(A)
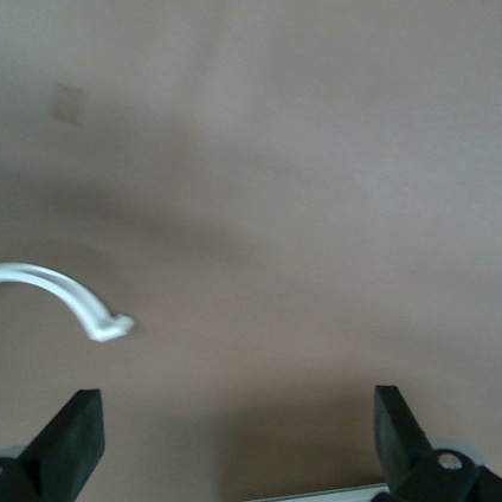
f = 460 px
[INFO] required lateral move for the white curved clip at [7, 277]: Left
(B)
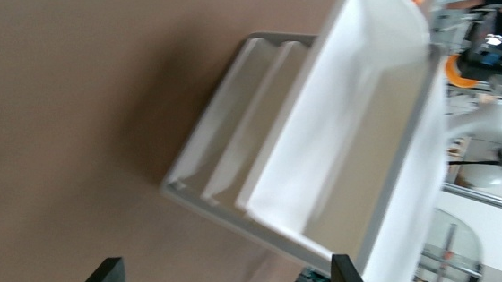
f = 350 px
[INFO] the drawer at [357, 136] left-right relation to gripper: Right
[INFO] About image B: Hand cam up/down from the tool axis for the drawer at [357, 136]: Up
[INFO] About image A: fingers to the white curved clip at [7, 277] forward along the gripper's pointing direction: 9.0in
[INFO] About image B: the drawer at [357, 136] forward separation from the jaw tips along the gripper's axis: 10.7in
